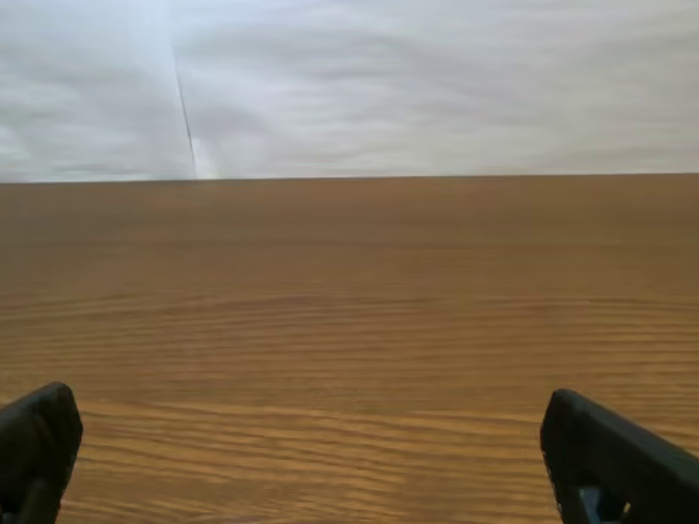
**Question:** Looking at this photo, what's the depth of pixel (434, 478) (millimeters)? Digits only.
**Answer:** 271

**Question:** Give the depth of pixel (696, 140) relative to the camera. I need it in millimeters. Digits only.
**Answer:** 605

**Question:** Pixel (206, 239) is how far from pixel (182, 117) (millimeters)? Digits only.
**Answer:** 197

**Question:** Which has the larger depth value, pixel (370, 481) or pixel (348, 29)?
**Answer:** pixel (348, 29)

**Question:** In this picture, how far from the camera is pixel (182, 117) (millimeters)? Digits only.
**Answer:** 600

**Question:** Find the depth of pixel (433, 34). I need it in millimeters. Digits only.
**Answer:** 547

